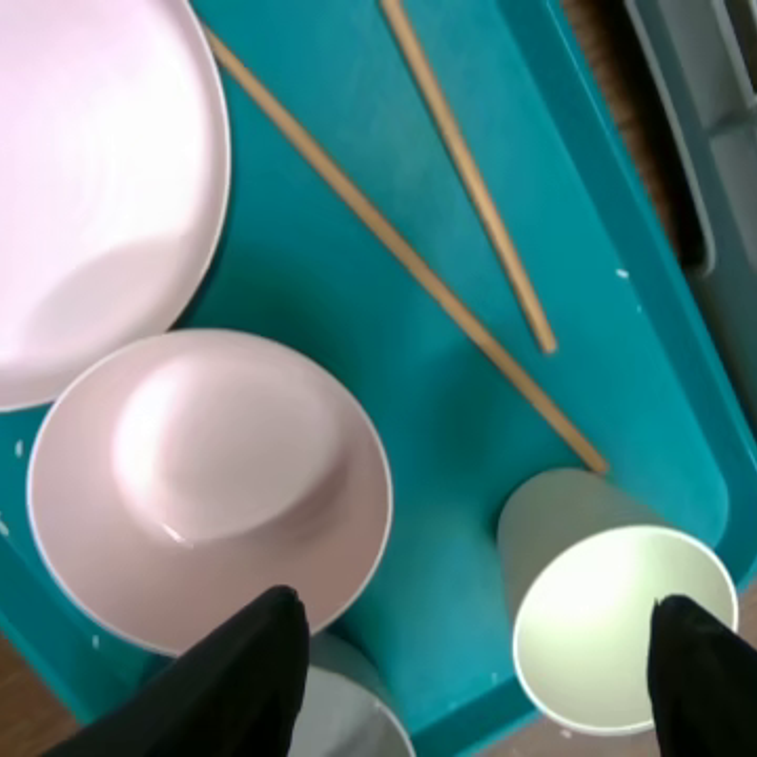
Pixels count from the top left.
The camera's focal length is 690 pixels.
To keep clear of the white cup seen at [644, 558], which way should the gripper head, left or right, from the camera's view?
left
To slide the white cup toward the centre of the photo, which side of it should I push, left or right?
right
